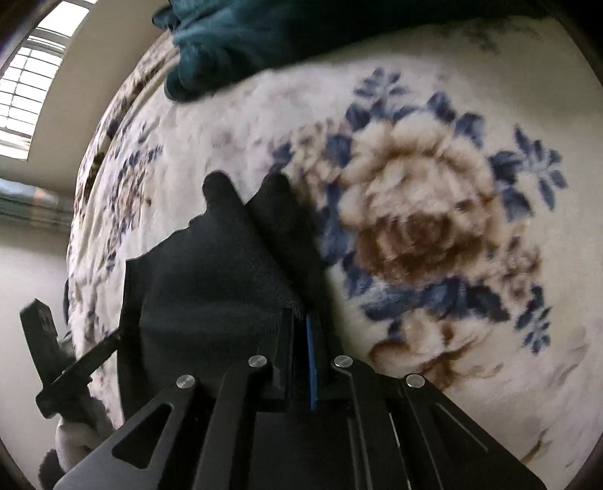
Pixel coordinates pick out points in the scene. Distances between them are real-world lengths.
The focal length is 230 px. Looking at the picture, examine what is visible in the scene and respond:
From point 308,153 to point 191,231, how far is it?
119 mm

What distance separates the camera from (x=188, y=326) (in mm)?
172

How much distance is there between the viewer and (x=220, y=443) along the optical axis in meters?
0.04

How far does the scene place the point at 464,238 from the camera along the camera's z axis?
0.337 ft

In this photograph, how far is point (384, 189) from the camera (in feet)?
0.42

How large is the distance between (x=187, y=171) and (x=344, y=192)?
17.1 cm

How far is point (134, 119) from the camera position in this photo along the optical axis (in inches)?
12.81

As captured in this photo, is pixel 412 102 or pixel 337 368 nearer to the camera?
pixel 337 368

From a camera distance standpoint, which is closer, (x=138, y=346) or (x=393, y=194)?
(x=393, y=194)

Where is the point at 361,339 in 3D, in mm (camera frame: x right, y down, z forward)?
(36, 50, 126)

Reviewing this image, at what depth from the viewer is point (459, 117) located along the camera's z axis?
103mm

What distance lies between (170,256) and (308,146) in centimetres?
15.8

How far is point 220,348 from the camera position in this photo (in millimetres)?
158

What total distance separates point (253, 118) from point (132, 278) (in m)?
0.23

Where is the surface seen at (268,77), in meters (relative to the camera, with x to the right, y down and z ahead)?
(-0.032, -0.177, 0.180)

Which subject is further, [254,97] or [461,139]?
[254,97]

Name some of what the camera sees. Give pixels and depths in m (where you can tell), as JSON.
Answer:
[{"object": "floral blanket", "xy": [433, 210], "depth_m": 0.112}, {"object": "black garment", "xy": [211, 279], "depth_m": 0.166}, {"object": "window", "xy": [26, 87]}]

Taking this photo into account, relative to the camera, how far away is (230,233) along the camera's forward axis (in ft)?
0.52
